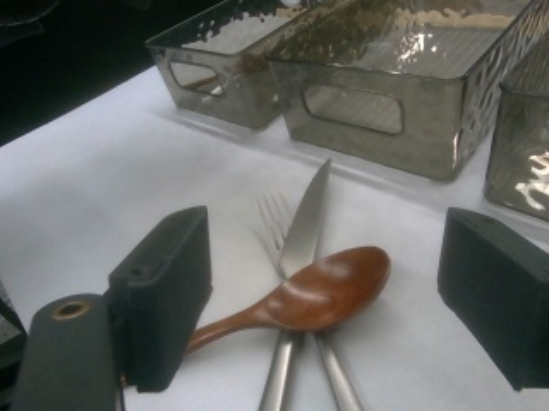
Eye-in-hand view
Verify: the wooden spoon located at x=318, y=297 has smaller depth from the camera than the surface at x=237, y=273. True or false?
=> True.
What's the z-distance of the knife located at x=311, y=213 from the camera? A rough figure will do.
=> 244 millimeters.
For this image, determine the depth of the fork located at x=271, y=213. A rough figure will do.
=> 273 millimeters.
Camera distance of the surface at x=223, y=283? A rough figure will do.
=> 237 millimeters.
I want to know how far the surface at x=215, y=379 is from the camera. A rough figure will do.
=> 192 millimeters.
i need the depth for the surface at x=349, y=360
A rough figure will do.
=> 181 millimeters.
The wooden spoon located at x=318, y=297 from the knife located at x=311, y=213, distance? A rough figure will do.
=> 74 millimeters.
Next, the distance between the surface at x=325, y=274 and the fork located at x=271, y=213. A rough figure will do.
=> 95 millimeters.
